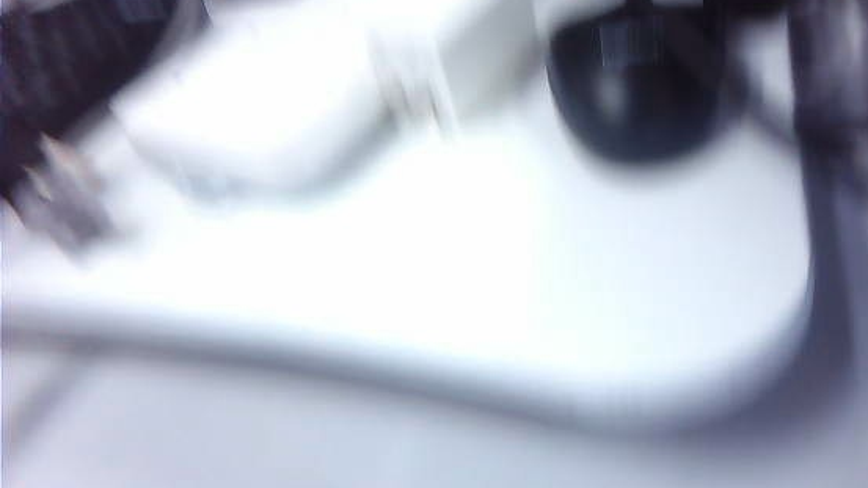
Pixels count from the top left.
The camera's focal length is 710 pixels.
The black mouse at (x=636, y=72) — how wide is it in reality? 56 millimeters
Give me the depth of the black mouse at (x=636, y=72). 228 millimeters
